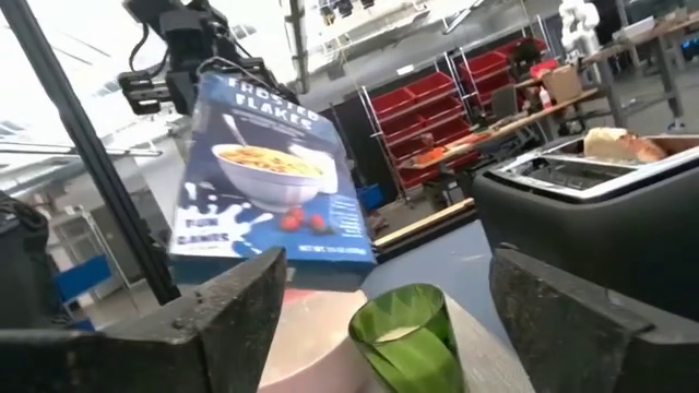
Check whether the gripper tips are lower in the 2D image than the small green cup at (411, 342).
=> Nope
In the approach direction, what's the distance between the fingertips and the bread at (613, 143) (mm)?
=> 155 mm
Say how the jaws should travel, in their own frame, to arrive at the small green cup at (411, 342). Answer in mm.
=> 38 mm to the right, 153 mm down and 131 mm forward
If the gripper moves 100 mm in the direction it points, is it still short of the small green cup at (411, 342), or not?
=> Yep
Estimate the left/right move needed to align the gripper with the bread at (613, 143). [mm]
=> 178 mm to the right
